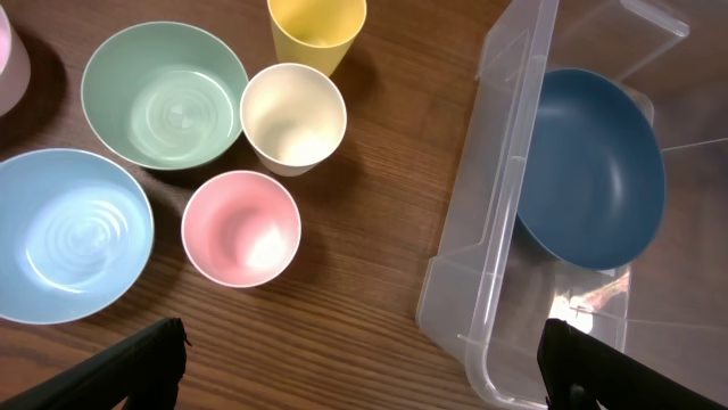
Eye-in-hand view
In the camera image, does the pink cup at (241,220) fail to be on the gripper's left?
No
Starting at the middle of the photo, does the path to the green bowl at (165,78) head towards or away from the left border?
Towards
